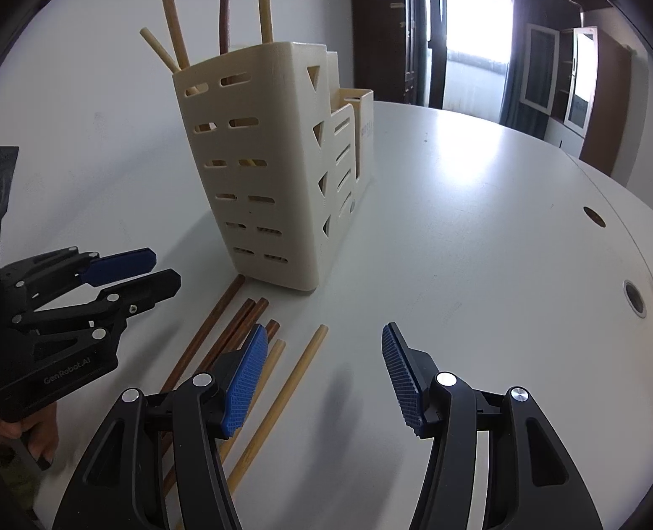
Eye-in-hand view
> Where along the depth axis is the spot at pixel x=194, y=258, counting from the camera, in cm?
The spot at pixel x=194, y=258 sits about 22.9 cm away.
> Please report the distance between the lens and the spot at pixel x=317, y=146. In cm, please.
13.1 cm or so.
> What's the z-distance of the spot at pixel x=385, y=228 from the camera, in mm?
The depth is 240 mm.
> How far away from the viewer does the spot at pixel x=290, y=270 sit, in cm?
The camera is 17.4 cm from the spot at pixel x=290, y=270.
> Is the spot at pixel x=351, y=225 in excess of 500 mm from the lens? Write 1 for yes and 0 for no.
0
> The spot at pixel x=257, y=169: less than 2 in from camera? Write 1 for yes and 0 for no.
0
